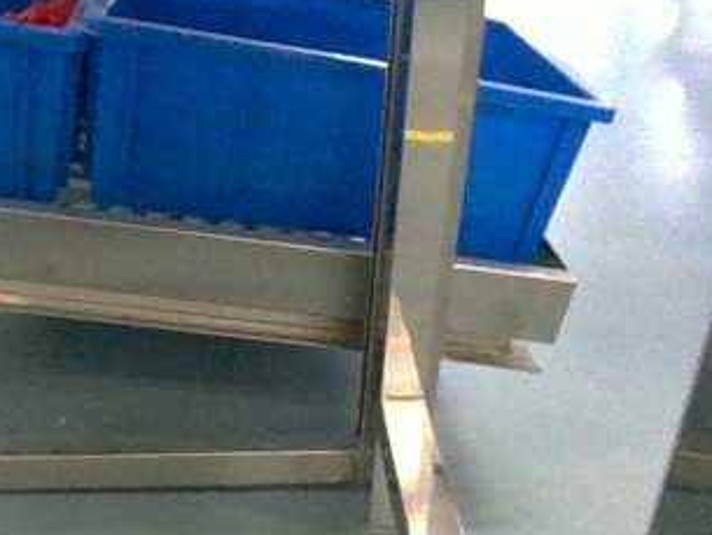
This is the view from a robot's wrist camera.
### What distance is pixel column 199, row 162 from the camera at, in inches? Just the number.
34.0

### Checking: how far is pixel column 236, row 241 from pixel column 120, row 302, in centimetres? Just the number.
12.5

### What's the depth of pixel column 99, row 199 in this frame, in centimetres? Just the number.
86.0

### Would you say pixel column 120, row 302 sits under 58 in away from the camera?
Yes.

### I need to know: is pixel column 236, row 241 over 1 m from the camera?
No.

